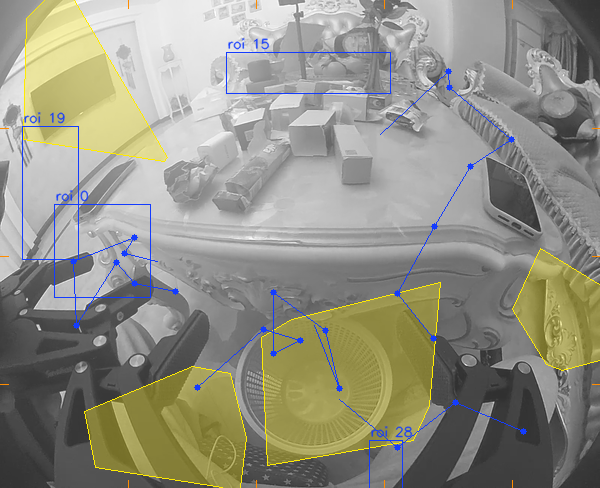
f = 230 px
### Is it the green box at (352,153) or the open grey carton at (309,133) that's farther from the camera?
The open grey carton.

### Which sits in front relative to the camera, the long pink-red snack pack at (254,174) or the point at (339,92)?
The long pink-red snack pack at (254,174).

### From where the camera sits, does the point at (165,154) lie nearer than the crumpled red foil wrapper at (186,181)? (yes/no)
No.

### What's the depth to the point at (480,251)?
6.2 inches.

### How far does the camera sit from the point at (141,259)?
14.5 inches.

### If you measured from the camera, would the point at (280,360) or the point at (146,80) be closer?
The point at (280,360).

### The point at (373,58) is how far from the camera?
17.8 inches.

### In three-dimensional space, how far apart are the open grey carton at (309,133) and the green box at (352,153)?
2.7 inches.

